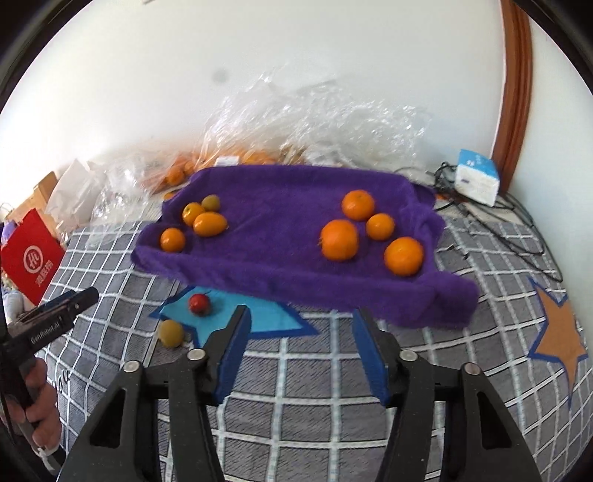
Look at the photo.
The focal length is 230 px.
Please identify which of pixel x=350, y=441 and pixel x=182, y=197 is nearest the camera. Answer: pixel x=350, y=441
So how far is pixel x=304, y=123 from pixel x=182, y=197? Measure in inches. Just the number. Answer: 10.0
Does pixel x=304, y=123 or pixel x=237, y=271 sit farther from the camera? Answer: pixel x=304, y=123
How far off is pixel x=187, y=188 from pixel x=334, y=163? Measure in inches. Just the number. Answer: 9.2
Which one's nearer, pixel x=312, y=350 or pixel x=187, y=188? Answer: pixel x=312, y=350
depth from camera for pixel x=334, y=163
Measure in inches. Just the number. Answer: 13.6
